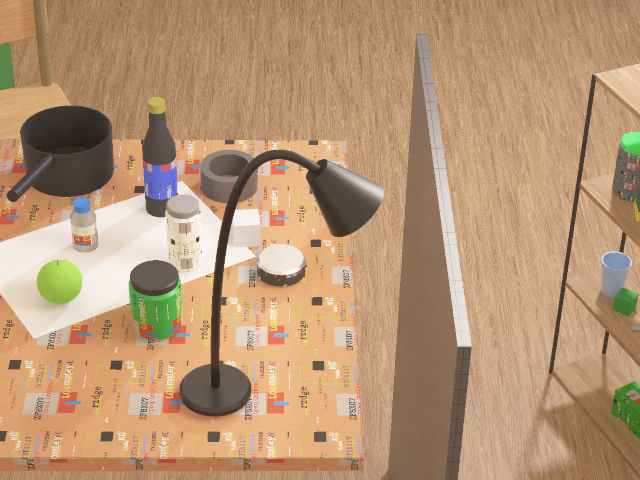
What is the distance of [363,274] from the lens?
13.765 ft

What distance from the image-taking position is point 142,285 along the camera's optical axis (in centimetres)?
249.6

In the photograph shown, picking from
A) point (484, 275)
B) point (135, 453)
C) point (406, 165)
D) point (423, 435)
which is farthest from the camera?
point (406, 165)

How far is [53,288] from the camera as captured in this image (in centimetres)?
257.9

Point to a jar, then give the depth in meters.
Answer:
(184, 232), 2.642 meters

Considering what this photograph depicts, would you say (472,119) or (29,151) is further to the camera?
(472,119)

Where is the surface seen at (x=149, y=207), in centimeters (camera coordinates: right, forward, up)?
(-31.2, 282.3, 5.9)

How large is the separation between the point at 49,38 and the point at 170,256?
266.5 cm

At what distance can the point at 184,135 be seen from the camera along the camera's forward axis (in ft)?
15.494

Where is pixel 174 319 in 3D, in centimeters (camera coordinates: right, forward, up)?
(-24.0, 254.1, -13.1)

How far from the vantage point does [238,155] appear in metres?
2.907

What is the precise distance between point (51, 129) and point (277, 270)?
0.601m

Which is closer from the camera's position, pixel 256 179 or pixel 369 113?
pixel 256 179

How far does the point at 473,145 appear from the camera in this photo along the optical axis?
4708 mm

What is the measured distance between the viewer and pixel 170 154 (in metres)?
2.754

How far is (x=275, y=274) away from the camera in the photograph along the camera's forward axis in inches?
104.36

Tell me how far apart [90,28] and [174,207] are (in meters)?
2.738

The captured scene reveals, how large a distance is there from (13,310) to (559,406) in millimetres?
1648

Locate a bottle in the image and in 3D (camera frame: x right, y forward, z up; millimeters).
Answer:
(84,226), at (-413, 2704, 24)
